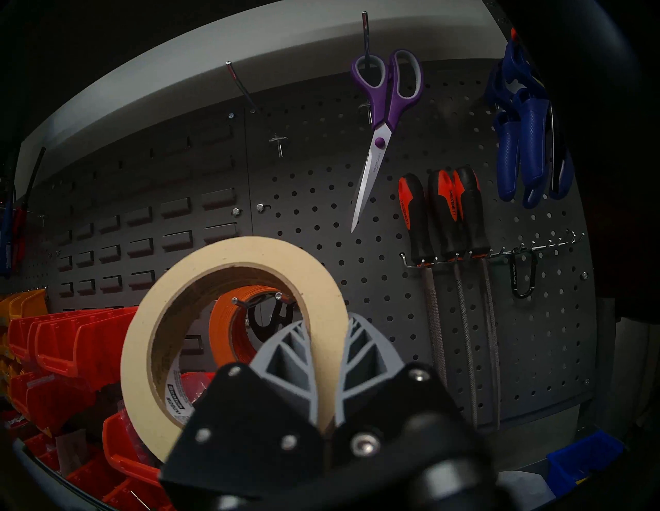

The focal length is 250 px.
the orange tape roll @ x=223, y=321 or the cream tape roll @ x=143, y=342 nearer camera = cream tape roll
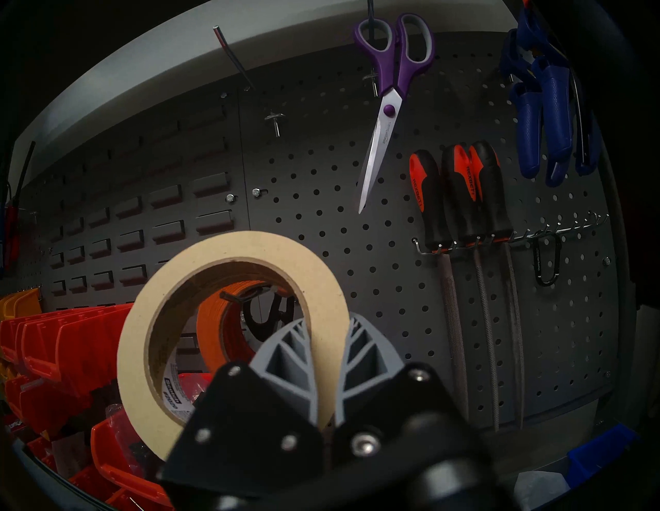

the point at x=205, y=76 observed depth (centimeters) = 45.6
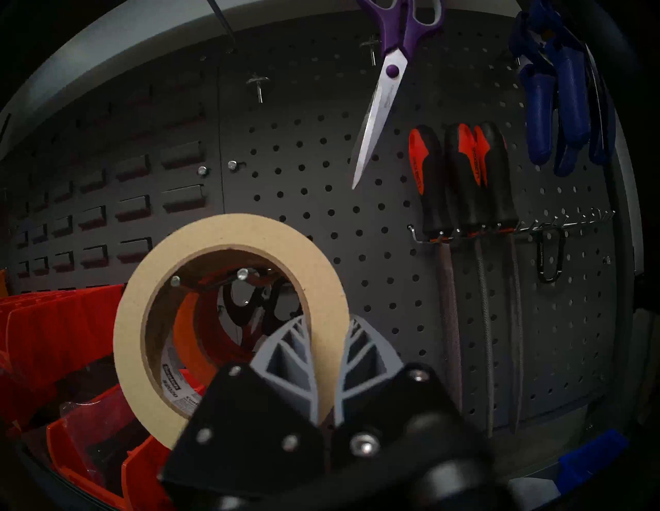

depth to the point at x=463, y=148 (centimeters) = 21.5
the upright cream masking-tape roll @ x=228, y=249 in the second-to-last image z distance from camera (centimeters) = 12.2
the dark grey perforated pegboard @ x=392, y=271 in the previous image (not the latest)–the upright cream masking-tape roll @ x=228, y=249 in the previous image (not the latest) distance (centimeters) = 19.9
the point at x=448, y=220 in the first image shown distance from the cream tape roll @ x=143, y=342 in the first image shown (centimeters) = 29.1
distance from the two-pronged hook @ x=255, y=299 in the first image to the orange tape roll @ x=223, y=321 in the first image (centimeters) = 3.2
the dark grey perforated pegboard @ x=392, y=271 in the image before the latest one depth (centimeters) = 27.8
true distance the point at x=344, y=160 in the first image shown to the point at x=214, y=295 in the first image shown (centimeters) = 25.5
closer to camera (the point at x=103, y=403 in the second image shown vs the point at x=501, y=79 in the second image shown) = point at x=501, y=79 in the second image shown
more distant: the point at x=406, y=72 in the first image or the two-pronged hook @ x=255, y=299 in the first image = point at x=406, y=72 in the first image
